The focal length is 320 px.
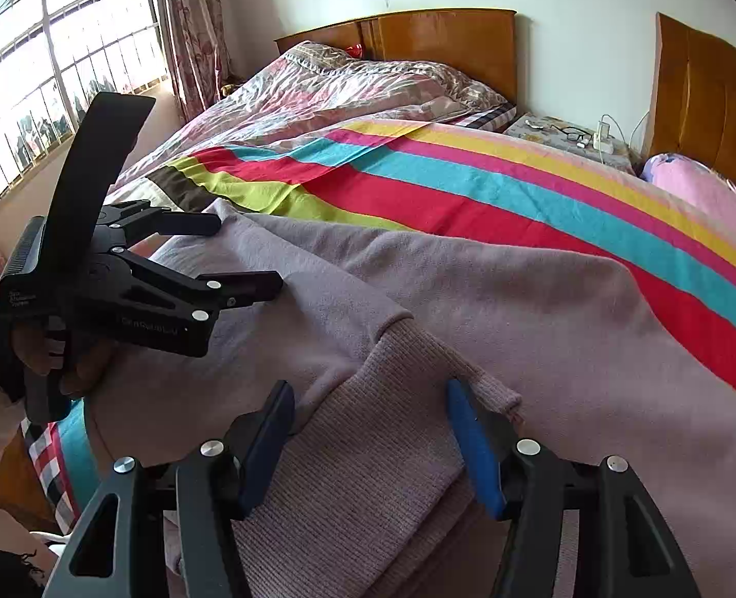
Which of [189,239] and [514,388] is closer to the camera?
[514,388]

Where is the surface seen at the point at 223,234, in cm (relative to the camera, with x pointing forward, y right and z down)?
(22.8, -11.3, -5.1)

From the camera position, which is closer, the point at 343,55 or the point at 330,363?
the point at 330,363

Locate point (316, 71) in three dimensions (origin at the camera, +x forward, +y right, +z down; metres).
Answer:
(1.274, -0.259, -1.135)

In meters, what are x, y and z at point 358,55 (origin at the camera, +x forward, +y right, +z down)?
(1.317, -0.051, -1.286)

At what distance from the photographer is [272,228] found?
0.782ft

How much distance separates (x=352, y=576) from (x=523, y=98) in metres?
1.579

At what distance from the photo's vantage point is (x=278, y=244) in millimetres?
201

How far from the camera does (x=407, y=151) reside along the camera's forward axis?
0.345m

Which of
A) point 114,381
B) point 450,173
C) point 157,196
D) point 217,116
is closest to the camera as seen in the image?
point 114,381

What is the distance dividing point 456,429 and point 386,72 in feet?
4.675

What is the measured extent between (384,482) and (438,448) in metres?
0.023

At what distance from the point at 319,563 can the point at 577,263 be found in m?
0.192

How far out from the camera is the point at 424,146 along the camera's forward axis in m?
0.351

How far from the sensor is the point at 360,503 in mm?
91

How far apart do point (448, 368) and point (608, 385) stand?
88 mm

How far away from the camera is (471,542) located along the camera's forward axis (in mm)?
90

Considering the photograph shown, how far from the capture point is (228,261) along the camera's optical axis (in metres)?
0.204

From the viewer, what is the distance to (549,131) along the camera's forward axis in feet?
3.015

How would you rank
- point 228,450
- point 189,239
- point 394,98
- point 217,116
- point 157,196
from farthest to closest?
1. point 217,116
2. point 394,98
3. point 157,196
4. point 189,239
5. point 228,450

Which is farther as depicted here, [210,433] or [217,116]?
[217,116]

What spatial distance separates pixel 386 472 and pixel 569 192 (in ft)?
0.972

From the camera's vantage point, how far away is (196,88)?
1.525m
